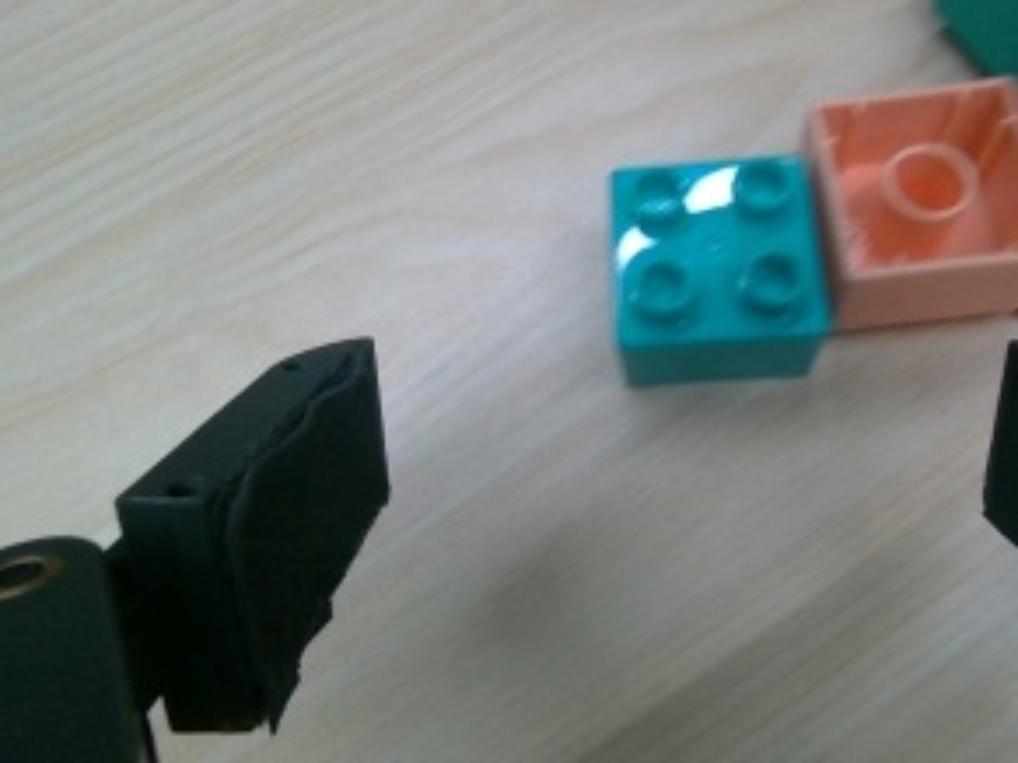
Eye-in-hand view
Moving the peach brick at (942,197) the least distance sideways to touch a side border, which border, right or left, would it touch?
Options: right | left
right
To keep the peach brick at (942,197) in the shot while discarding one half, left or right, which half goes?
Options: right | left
left
